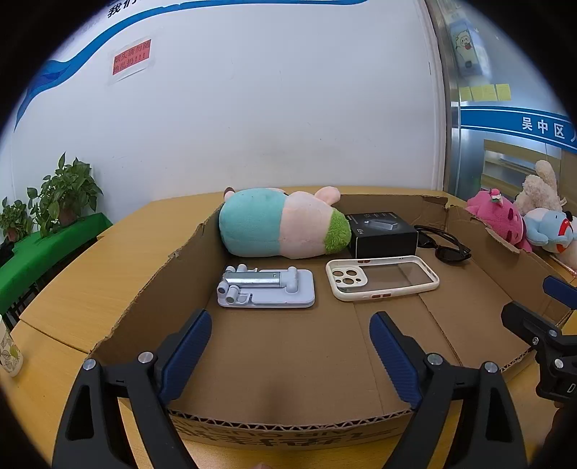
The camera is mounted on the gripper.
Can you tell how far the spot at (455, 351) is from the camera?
Estimated at 0.155 m.
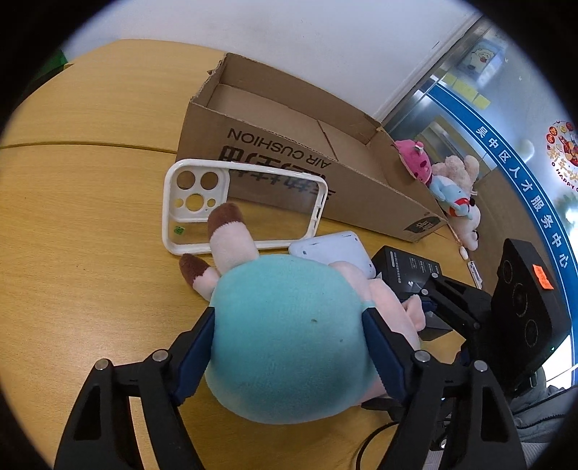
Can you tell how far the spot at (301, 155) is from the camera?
Estimated at 0.172 m.
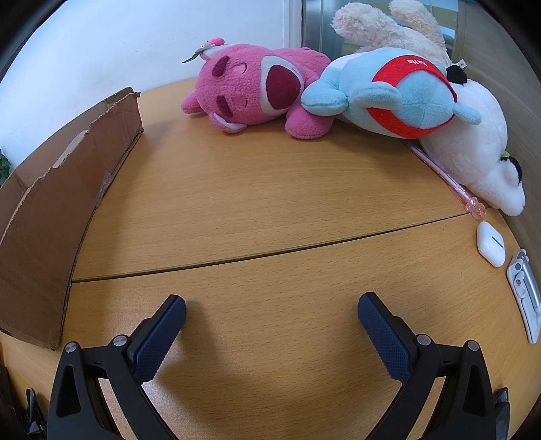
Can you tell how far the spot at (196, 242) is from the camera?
Estimated at 0.154 m.
